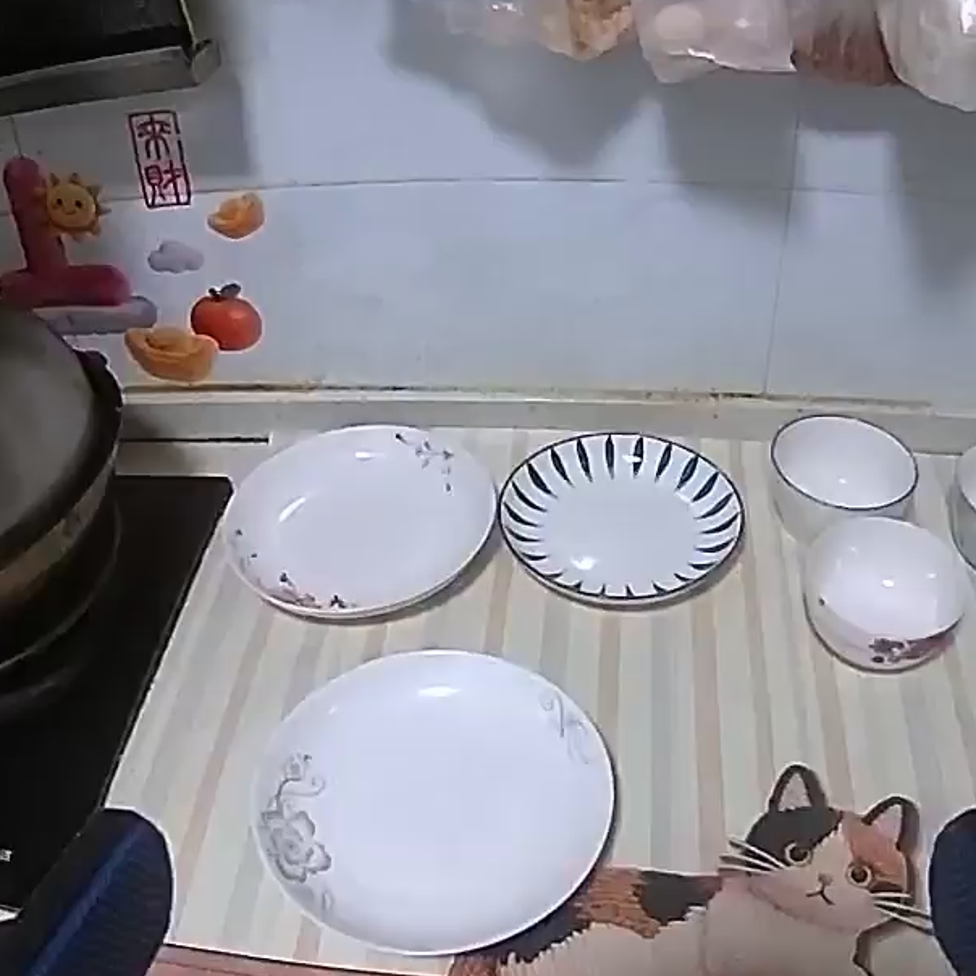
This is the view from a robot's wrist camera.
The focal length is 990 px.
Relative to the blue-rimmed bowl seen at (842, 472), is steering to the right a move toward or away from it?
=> Toward.
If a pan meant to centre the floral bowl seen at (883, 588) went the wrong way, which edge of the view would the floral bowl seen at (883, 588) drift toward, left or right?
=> Right.
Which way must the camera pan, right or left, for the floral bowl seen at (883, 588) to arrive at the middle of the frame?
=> Right.
